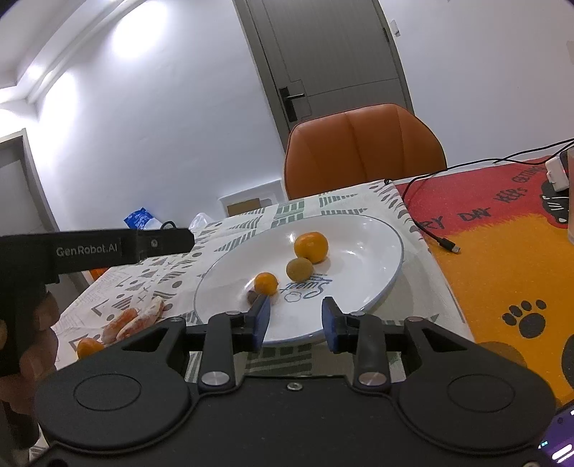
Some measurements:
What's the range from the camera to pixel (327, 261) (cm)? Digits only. 30.1
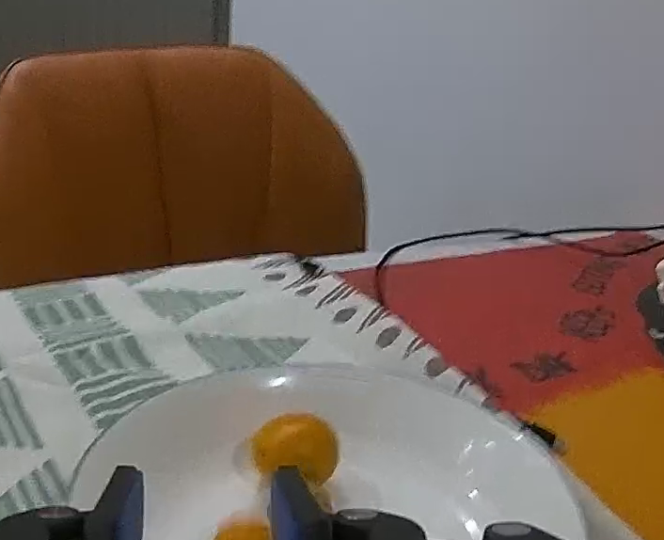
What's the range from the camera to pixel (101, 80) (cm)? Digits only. 75.0
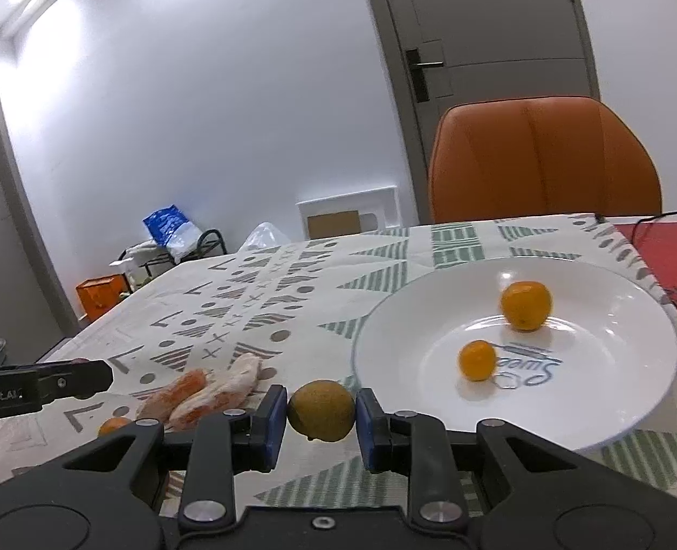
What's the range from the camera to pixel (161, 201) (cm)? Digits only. 205.6
